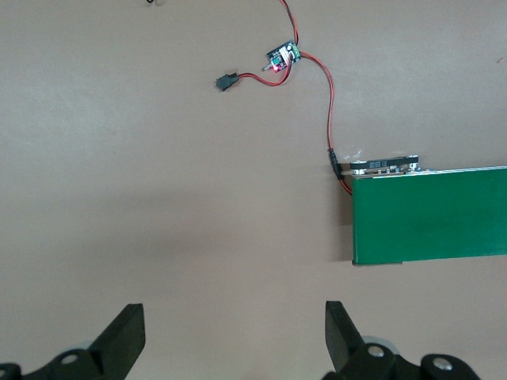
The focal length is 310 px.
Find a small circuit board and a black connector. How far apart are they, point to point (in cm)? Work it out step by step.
Small circuit board: pixel (287, 53), depth ≈ 51.4 cm
Black connector: pixel (224, 82), depth ≈ 52.2 cm
Offset across the image ≈ 11.7 cm
Depth offset = 52.2 - 51.4 = 0.8 cm
Total distance = sqrt(offset across the image^2 + depth offset^2) = sqrt(11.7^2 + 0.8^2) = 11.7 cm
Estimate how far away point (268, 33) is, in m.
0.517
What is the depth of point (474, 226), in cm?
50.0
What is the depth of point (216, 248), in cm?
59.2
